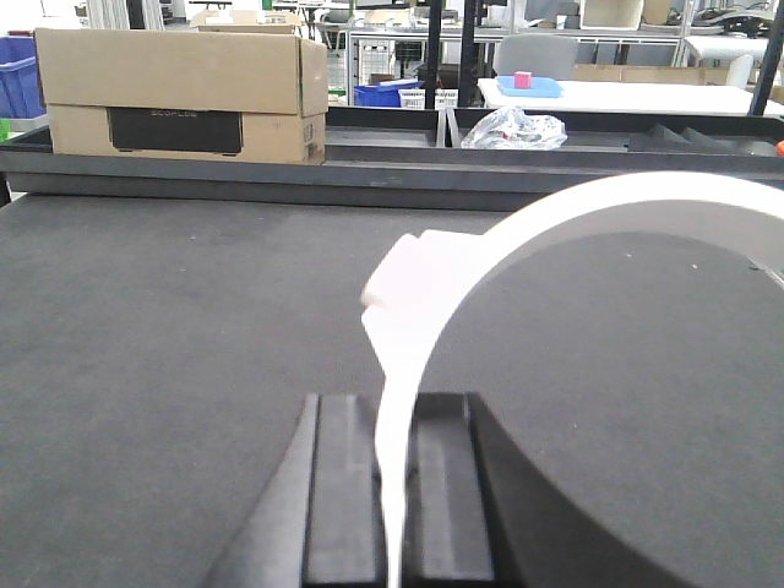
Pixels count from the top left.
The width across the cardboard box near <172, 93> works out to 22 centimetres.
